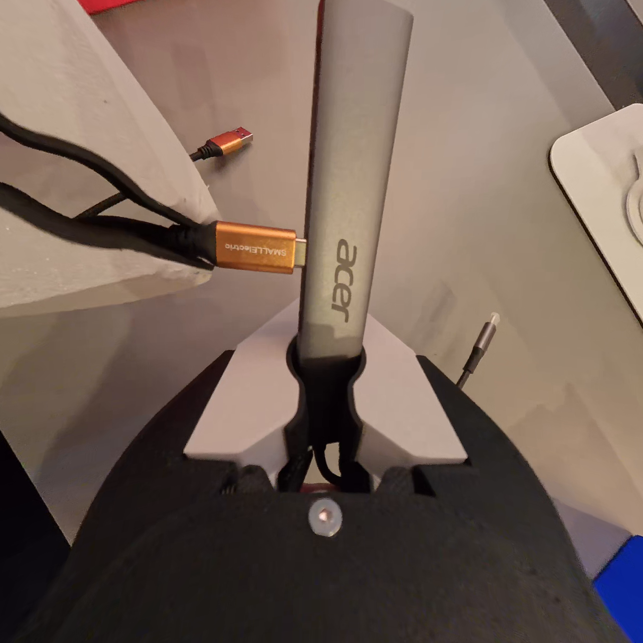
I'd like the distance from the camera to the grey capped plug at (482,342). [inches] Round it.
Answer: About 7 inches.
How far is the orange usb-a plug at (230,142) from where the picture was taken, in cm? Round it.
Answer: About 19 centimetres.
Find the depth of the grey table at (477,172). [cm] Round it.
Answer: About 25 centimetres.
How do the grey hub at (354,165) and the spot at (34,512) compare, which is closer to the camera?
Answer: The grey hub at (354,165).
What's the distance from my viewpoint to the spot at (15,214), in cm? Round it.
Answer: About 5 centimetres.
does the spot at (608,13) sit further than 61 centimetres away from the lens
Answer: No.
